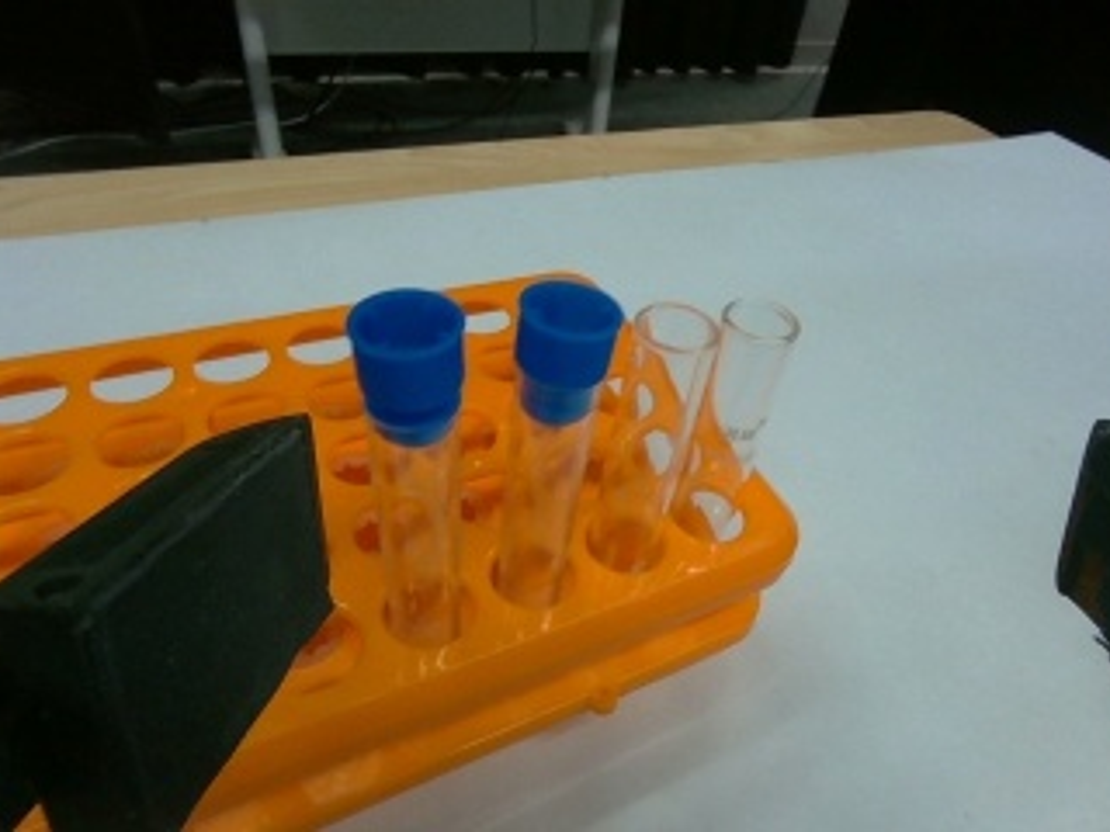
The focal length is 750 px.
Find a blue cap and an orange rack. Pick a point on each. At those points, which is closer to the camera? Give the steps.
Blue cap: at (404, 324), depth ≈ 10.8 cm
Orange rack: at (36, 431), depth ≈ 16.7 cm
Compare the depths: 10.8 < 16.7
Closer: blue cap
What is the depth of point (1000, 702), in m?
0.207
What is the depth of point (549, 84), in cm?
218.9
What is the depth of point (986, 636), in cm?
22.3
